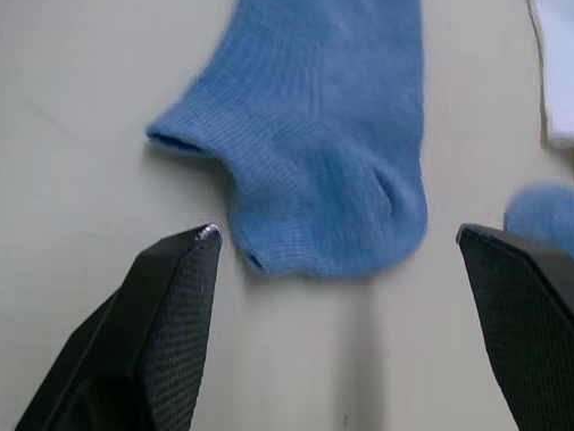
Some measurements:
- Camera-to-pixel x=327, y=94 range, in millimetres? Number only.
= 144
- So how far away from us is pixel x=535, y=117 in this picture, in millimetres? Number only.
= 224
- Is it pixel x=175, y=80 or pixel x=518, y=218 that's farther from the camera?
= pixel x=518, y=218
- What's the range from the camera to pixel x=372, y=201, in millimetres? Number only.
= 139
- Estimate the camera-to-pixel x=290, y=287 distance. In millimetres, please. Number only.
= 125
